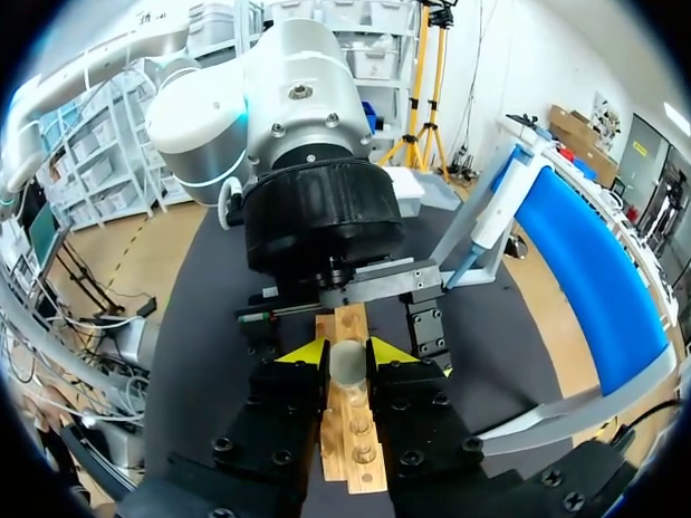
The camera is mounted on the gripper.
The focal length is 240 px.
The pipette at (x=496, y=212) appears at a camera distance of 200 millimetres.
Along the camera's viewing axis, the spot at (x=439, y=338) is 138 millimetres out.
From the camera's viewpoint, the farther of the spot at (x=486, y=381) and the spot at (x=464, y=245) is the spot at (x=464, y=245).
distance from the pipette at (x=496, y=212) to the spot at (x=426, y=221) is roughly 314 millimetres
The camera sees the spot at (x=434, y=205) at a depth of 505 millimetres.
Depth-wise, of the spot at (x=219, y=80) and the spot at (x=179, y=356), the nearer is the spot at (x=219, y=80).
The camera's distance to the spot at (x=426, y=221) comes out to 510 millimetres.
In the real scene, the spot at (x=434, y=205) and the spot at (x=486, y=381) are separated by 385 millimetres, point to point.
